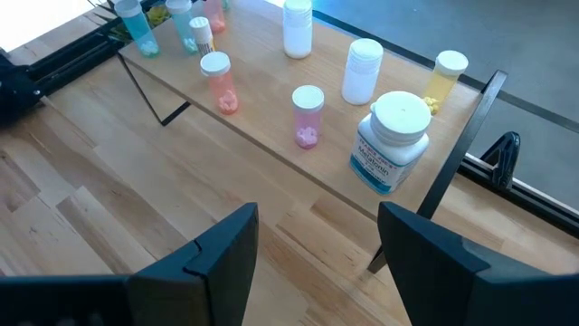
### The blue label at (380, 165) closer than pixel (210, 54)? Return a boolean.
true

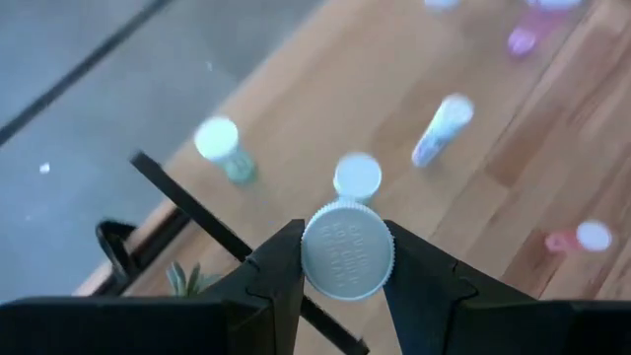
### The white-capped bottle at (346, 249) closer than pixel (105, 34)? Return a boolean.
true

